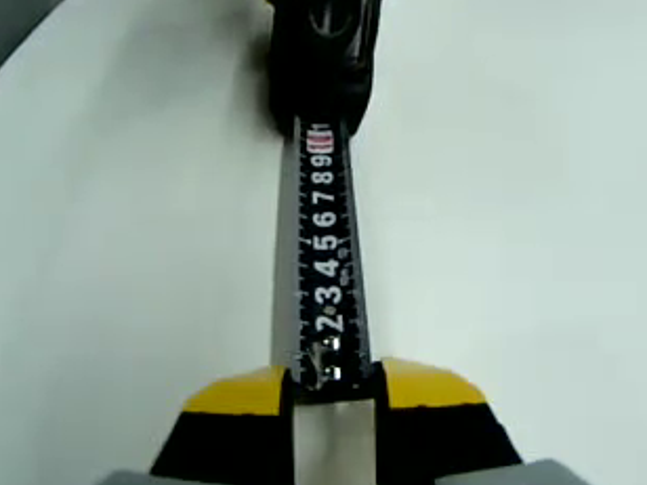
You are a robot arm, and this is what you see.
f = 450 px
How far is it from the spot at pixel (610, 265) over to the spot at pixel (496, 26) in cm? 19.8
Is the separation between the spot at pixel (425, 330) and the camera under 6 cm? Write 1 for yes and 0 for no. 0
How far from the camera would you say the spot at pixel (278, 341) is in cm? 14.3
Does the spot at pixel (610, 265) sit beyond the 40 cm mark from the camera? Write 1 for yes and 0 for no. 0
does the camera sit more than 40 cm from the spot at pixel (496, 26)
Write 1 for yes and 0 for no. 0
